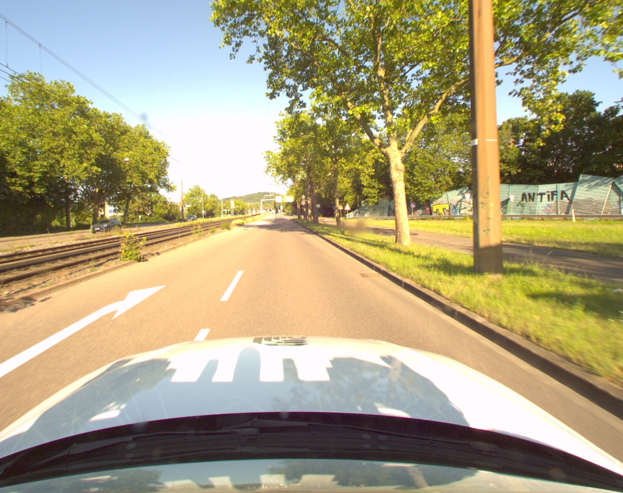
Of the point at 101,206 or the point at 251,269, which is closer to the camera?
the point at 251,269

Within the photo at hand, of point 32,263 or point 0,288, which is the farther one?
point 32,263

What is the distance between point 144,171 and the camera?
4646cm

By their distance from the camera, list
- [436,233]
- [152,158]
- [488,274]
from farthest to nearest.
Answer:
[152,158] → [436,233] → [488,274]

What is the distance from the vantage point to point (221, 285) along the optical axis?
23.0 feet

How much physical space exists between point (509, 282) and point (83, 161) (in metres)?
42.1

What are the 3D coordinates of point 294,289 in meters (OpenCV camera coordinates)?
(-0.38, 0.82, 6.66)

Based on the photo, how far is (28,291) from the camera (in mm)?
5630

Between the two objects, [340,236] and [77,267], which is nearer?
[77,267]

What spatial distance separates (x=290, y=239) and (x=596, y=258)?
40.9ft

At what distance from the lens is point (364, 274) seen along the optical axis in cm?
848

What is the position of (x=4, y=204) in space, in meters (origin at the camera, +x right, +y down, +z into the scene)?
(-30.82, -3.99, 29.71)

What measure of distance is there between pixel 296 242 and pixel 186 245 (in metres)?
5.40

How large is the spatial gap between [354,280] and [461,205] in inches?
1826

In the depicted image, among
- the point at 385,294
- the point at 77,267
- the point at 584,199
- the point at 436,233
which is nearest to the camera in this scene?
the point at 385,294

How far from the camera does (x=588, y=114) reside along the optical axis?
4067 centimetres

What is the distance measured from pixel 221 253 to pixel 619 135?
42042 millimetres

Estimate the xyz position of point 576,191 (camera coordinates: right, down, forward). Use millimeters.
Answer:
(27740, -5946, 38067)

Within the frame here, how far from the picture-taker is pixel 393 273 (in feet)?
25.7

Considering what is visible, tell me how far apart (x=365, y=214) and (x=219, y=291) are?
60804 mm

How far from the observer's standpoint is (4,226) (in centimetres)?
3013

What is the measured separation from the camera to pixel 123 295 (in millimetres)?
5946

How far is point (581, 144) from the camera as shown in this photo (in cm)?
4083
